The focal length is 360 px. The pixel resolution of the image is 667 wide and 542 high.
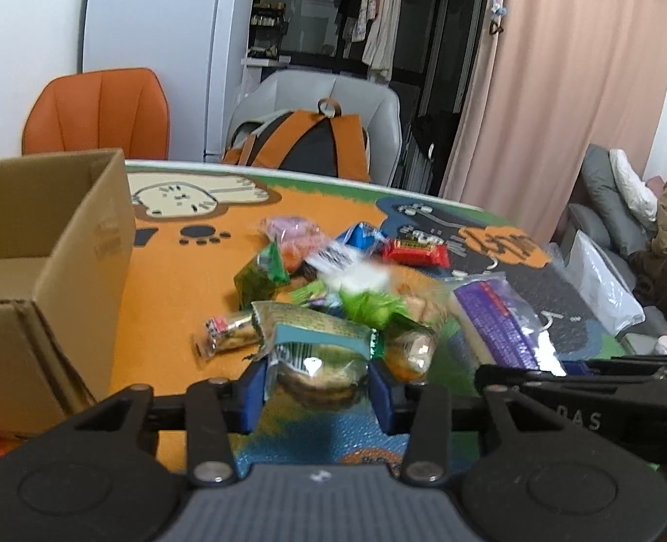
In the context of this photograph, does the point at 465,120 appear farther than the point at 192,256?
Yes

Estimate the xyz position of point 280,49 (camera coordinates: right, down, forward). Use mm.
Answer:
(-445, -1947, 2750)

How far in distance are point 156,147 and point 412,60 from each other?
2.768m

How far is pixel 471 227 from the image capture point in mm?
501

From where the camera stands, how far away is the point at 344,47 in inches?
110.01

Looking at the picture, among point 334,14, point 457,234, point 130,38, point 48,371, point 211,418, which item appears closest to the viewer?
point 211,418

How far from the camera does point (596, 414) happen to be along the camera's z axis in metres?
0.088

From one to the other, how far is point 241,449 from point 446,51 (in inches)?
128.17

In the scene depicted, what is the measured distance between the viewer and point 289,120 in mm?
846

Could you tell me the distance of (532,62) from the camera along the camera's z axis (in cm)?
132.0

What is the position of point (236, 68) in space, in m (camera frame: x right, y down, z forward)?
(-0.344, -0.739, 1.142)

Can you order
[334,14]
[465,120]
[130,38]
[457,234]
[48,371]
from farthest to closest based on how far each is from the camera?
[334,14] → [465,120] → [130,38] → [457,234] → [48,371]

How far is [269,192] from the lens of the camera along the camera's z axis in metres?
0.476

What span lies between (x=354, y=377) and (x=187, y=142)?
3.774 feet

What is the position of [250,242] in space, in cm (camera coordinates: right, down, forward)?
(-8.2, -2.9, 35.4)

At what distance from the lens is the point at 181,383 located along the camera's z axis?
19.8cm

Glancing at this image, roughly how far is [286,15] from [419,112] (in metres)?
1.509

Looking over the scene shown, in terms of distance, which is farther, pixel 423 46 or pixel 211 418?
pixel 423 46

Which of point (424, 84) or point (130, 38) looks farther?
point (424, 84)

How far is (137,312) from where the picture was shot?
0.788ft

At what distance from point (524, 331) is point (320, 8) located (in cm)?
345.5

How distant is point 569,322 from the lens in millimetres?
330

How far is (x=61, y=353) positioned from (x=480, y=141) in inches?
68.36
